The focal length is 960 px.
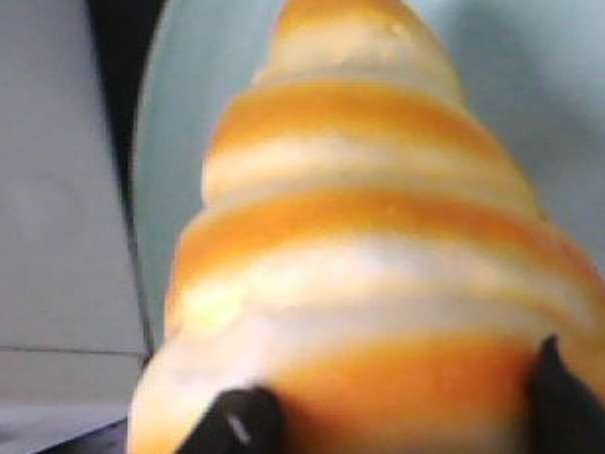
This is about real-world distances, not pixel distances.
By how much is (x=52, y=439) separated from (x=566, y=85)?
0.148 m

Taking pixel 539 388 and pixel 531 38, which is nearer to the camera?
pixel 539 388

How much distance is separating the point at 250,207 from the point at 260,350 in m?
0.022

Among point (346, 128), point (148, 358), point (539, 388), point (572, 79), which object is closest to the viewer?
point (539, 388)

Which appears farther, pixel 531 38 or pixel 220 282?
pixel 531 38

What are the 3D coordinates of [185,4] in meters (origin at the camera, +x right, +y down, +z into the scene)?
(-0.030, -0.057, 0.252)

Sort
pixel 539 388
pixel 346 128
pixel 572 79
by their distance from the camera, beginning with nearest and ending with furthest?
pixel 539 388
pixel 346 128
pixel 572 79

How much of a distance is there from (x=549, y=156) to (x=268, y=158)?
97mm

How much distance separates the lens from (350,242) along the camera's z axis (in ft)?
0.389

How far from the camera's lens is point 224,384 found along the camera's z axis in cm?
11.5

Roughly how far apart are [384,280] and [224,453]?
0.099 ft

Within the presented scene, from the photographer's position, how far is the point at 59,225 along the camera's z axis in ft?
0.739

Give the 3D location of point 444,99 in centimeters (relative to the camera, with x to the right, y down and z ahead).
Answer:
(2.2, -2.0, 14.7)

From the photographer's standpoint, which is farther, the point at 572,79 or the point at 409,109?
the point at 572,79

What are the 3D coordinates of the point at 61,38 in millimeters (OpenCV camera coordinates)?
(-60, -48, 249)

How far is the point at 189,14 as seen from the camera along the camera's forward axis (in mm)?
252

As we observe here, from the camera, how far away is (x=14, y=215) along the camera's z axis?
21.6 centimetres

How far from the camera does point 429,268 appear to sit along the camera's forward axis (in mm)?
118

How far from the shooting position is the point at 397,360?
11.0cm

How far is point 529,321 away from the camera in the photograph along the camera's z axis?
4.68 inches

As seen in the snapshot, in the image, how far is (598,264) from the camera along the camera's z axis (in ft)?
0.660

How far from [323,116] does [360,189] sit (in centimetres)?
1.6
